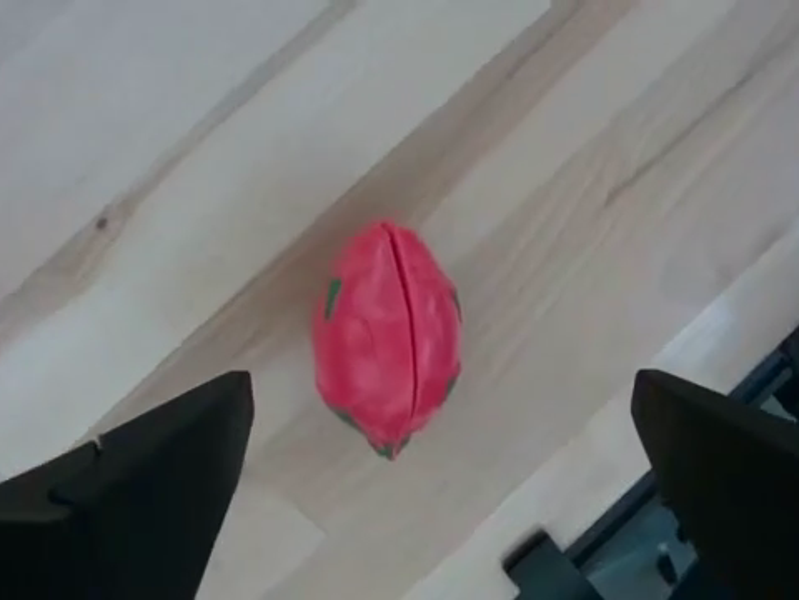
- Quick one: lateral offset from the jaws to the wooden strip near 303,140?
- 4.2 centimetres left.
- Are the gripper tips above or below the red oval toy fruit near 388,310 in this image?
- Below.
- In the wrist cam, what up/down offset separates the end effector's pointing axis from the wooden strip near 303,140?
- 4.6 centimetres up.
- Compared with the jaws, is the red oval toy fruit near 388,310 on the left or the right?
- Left.
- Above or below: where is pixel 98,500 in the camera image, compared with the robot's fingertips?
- Below.
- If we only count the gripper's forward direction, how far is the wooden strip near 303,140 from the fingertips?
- ~8.9 centimetres.
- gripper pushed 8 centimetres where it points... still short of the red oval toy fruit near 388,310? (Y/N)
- N.
